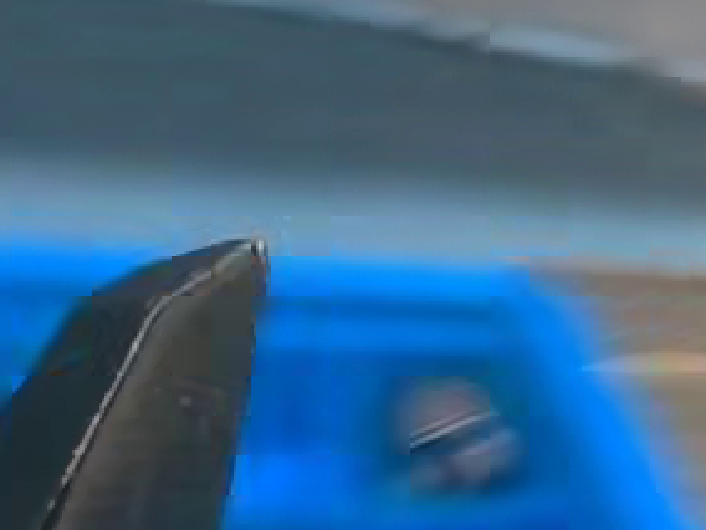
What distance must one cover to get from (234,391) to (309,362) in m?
0.165

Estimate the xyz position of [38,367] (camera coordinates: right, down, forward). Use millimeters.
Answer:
(-23, 8, 78)

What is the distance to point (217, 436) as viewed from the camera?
0.091m

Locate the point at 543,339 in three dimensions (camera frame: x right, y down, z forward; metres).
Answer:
(0.050, 0.019, 0.251)

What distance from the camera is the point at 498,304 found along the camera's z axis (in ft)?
0.873

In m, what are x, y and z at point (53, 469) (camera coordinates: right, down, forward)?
(-0.019, 0.013, 0.066)

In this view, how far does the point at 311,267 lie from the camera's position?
265mm

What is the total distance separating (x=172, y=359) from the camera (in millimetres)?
82

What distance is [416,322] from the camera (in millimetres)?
267

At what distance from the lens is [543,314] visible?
26.0 centimetres

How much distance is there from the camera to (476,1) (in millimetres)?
593

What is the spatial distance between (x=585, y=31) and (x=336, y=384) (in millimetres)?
418

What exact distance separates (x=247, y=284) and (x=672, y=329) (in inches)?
11.51

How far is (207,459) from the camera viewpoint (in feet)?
0.292

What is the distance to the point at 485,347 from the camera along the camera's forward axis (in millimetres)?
262
